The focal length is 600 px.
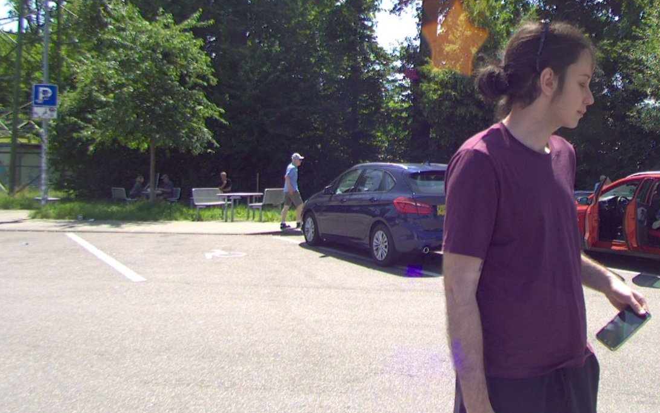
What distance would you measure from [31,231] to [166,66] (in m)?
6.15

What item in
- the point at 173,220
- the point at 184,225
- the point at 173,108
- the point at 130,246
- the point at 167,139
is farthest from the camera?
the point at 173,108

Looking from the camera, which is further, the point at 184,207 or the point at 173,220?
the point at 184,207

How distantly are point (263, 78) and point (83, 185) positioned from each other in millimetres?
11251

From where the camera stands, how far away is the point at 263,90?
26829 mm

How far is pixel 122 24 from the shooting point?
60.8 ft

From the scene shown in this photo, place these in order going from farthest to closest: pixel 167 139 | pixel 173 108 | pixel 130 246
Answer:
pixel 173 108 > pixel 167 139 > pixel 130 246

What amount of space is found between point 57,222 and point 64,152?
16564 millimetres

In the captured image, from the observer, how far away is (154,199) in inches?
776

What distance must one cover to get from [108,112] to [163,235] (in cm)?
599

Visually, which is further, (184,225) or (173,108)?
(173,108)

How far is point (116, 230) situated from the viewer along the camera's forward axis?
47.6ft

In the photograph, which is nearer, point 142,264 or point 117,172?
point 142,264

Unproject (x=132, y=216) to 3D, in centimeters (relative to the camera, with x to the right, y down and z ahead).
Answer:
(-531, 21, 1736)

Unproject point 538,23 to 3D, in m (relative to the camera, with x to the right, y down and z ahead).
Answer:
(0.53, -0.45, 1.47)

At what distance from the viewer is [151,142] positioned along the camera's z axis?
19585mm

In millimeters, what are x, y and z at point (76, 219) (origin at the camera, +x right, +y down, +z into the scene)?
(-6774, 304, 17393)

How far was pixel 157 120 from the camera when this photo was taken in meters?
18.6

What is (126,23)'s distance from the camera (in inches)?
747

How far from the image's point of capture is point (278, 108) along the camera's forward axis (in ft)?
89.7

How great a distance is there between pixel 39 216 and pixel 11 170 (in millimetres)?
18980

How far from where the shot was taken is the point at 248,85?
2601 cm

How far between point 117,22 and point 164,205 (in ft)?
17.8
